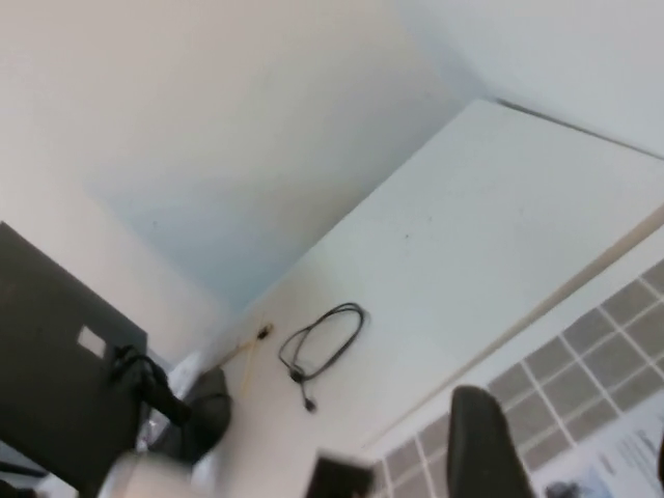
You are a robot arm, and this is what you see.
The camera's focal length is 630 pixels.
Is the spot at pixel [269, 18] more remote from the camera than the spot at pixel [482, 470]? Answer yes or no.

Yes

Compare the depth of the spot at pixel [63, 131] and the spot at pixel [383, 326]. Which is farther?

The spot at pixel [63, 131]

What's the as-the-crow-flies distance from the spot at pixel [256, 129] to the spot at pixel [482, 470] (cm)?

111.6 cm

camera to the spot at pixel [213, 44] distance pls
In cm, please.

107.9 cm

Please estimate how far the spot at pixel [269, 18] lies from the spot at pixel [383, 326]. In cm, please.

61.3 cm

